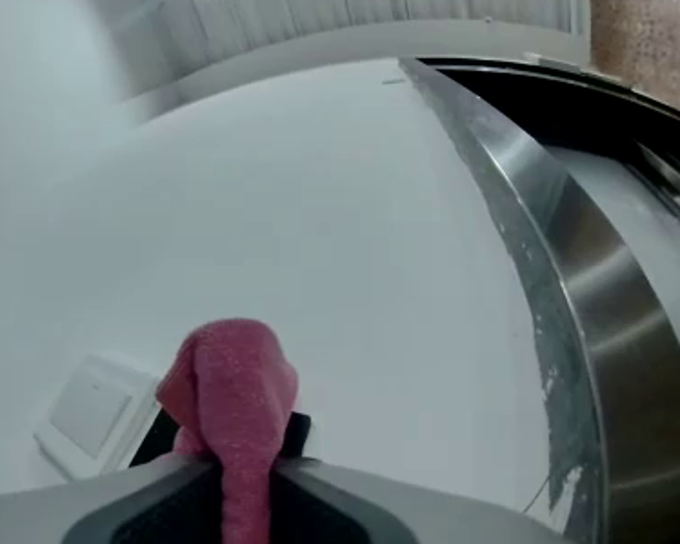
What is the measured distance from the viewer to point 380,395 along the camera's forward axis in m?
0.136

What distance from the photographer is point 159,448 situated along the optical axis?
105 mm

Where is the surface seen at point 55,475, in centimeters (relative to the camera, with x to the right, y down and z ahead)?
(-16.7, 12.6, 8.0)

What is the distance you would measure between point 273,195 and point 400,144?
0.205 metres

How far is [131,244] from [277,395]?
0.970 feet

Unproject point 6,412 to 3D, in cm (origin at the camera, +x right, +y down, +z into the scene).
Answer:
(-27.4, 11.4, 10.0)

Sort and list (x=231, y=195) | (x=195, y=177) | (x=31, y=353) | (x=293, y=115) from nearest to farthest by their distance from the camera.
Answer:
(x=31, y=353)
(x=231, y=195)
(x=195, y=177)
(x=293, y=115)

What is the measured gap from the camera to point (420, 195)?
281 millimetres

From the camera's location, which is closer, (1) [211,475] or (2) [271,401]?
(1) [211,475]

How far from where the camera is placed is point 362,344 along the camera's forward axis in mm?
160

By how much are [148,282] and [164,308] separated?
5.0cm

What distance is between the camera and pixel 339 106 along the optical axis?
2.089 ft

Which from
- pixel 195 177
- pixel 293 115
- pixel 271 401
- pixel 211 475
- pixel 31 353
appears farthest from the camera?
pixel 293 115

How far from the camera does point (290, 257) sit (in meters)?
0.223

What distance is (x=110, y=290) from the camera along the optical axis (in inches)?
8.27

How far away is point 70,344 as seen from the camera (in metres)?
0.159

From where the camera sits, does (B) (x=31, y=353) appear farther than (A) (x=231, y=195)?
No

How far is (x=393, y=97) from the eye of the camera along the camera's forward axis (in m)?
0.664

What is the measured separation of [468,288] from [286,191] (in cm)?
21.5

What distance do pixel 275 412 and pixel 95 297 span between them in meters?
0.250

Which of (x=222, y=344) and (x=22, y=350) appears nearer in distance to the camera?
(x=222, y=344)

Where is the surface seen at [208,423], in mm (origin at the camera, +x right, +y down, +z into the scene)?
(-45, 55, 82)

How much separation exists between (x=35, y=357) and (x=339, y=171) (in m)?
0.394
